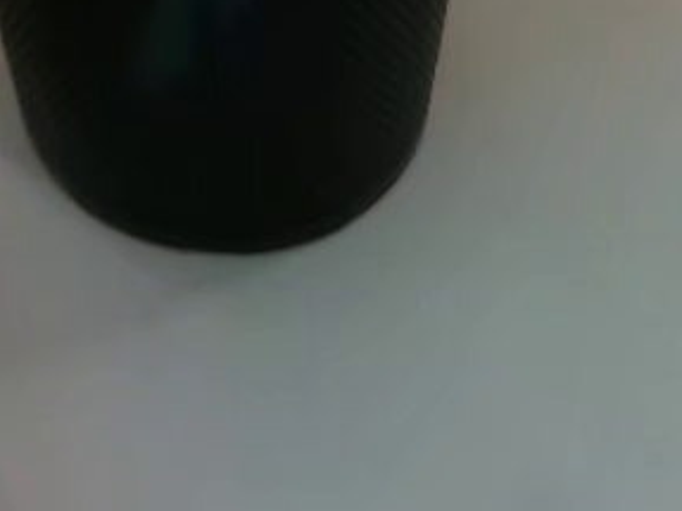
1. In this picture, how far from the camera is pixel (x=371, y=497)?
10.0 inches
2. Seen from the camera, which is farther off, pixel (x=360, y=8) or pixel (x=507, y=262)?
pixel (x=507, y=262)
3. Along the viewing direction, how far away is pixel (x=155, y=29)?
8.8 inches
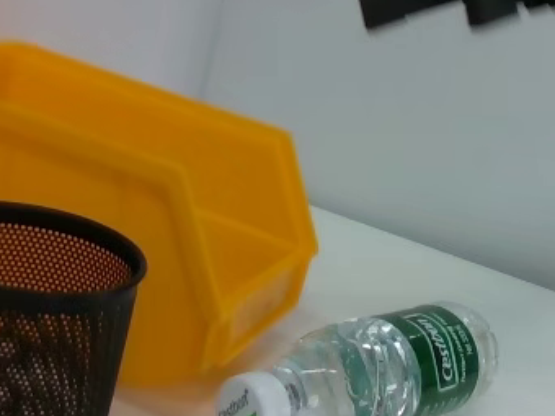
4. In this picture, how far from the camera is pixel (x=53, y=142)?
18.2 inches
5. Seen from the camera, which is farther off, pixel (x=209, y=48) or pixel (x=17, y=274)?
pixel (x=209, y=48)
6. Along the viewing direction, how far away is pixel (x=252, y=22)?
34.9 inches
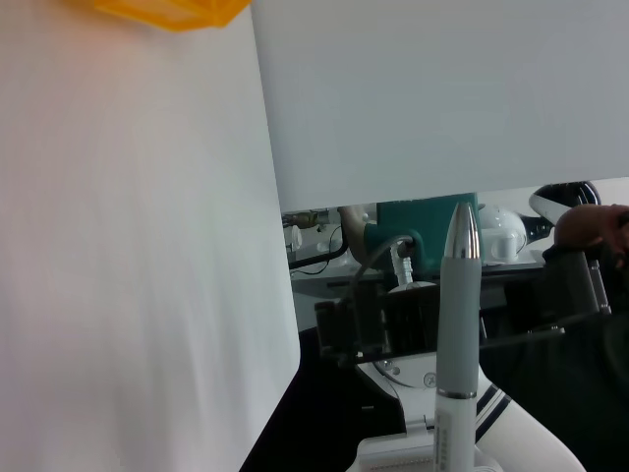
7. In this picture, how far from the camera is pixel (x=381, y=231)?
53.3 inches
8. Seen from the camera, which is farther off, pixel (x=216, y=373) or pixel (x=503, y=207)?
pixel (x=503, y=207)
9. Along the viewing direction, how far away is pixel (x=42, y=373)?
12.4 inches
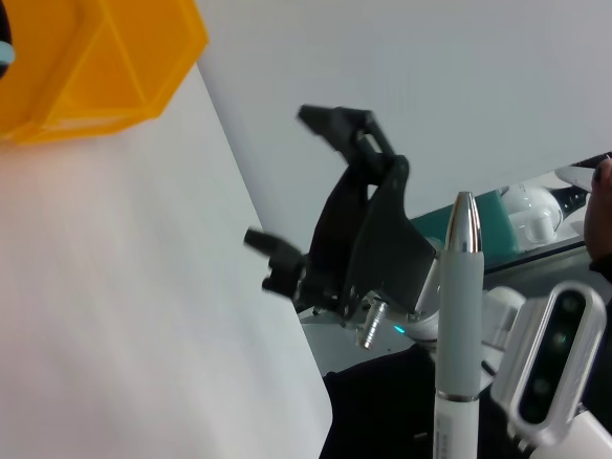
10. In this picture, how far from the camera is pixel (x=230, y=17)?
29.9 inches
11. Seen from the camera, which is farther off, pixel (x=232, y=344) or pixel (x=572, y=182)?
pixel (x=572, y=182)
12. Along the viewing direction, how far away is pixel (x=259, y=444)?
23.2 inches
